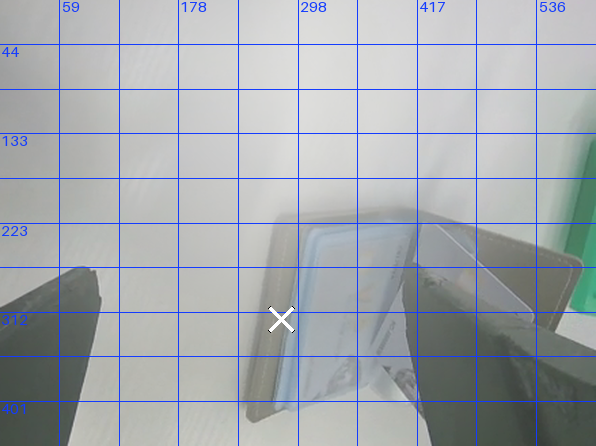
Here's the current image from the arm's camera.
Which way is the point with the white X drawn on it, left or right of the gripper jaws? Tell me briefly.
The point with the white X drawn on it lies to the gripper's right.
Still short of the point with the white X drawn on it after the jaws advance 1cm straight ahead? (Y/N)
Y.
